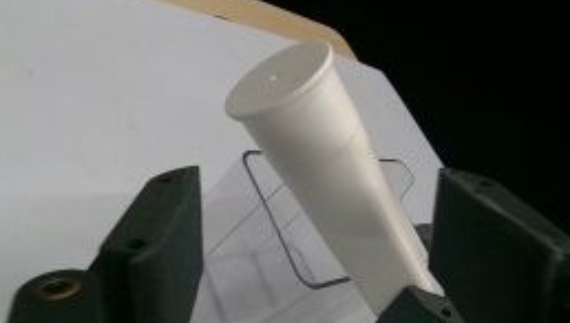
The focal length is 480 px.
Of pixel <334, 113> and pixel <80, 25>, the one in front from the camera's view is pixel <334, 113>.
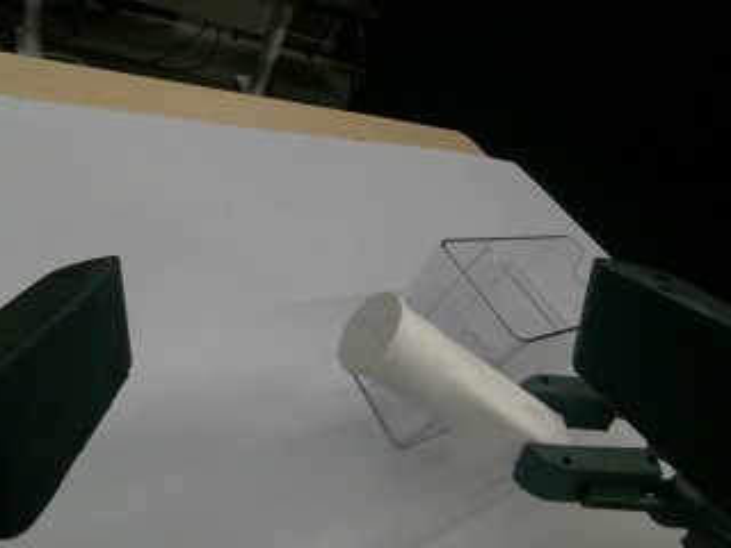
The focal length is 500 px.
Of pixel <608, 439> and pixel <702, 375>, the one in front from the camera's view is pixel <702, 375>.
